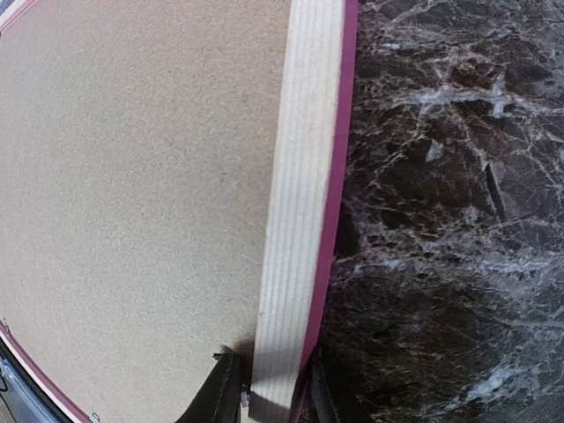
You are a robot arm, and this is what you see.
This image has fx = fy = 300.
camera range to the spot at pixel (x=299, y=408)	8.9 cm
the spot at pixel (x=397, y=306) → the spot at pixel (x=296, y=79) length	7.1 cm
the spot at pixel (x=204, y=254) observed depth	9.6 cm
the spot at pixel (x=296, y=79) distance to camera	7.3 cm
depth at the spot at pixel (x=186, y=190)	9.5 cm
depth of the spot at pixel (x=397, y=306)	8.3 cm
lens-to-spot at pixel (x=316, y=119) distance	7.3 cm
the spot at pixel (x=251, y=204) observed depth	8.8 cm
